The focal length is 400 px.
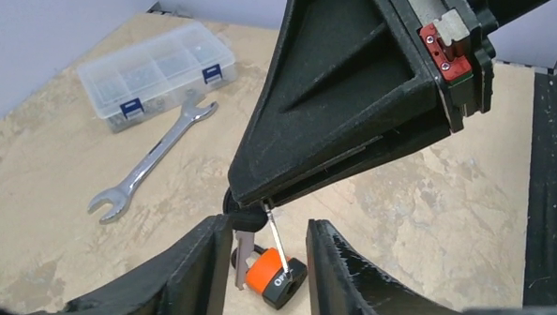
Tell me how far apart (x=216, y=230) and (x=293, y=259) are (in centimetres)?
25.6

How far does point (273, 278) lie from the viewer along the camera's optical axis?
0.36 m

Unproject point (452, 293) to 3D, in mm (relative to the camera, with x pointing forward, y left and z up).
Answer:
(352, -155, -121)

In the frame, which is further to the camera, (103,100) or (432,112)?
(103,100)

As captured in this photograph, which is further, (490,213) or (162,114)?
(162,114)

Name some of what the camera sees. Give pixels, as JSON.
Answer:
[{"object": "hanging key blade", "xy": [242, 262]}]

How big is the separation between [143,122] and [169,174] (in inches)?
4.54

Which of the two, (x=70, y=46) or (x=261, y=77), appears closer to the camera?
(x=261, y=77)

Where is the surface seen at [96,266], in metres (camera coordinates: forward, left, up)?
(0.410, 0.184, -0.111)

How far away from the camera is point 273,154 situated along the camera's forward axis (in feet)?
0.47

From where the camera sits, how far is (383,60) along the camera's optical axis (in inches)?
5.09

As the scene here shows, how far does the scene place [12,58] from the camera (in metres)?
0.60

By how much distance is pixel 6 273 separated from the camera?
1.370 feet

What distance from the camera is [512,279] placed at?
354 mm

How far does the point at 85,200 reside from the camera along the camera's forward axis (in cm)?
47.4

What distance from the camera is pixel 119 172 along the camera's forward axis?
0.50 metres

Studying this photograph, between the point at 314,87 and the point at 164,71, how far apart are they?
0.48m

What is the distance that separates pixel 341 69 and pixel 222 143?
15.51 inches
